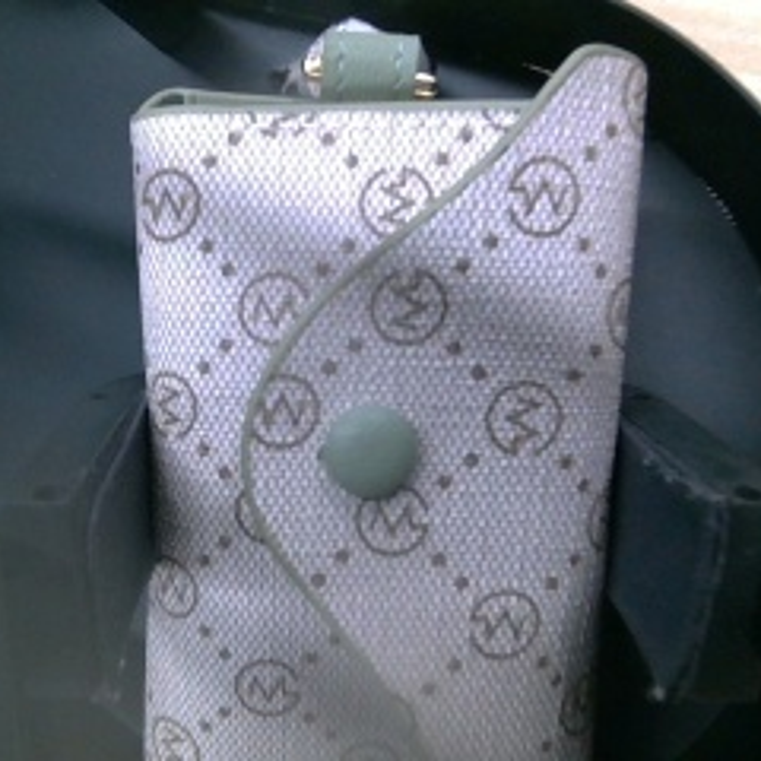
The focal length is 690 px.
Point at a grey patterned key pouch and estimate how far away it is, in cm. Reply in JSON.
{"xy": [388, 242], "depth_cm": 7.2}
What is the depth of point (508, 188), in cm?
6.9
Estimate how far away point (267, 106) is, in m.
0.072
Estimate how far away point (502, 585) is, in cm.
7.7
